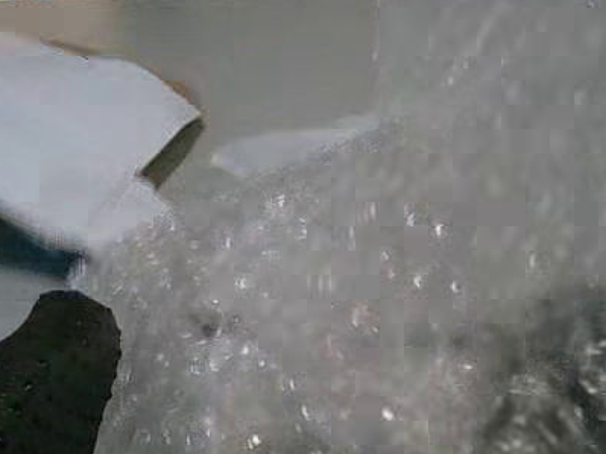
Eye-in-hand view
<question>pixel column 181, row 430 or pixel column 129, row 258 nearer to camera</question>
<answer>pixel column 181, row 430</answer>
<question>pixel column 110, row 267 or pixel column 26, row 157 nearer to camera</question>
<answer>pixel column 110, row 267</answer>
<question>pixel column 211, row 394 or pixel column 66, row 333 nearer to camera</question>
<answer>pixel column 66, row 333</answer>
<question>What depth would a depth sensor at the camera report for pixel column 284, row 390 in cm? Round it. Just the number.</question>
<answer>10</answer>
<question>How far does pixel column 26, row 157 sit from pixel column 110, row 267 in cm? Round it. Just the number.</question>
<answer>7</answer>
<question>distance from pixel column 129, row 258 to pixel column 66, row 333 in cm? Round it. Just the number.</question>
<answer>6</answer>
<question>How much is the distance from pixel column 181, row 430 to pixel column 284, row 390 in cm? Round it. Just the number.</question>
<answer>2</answer>
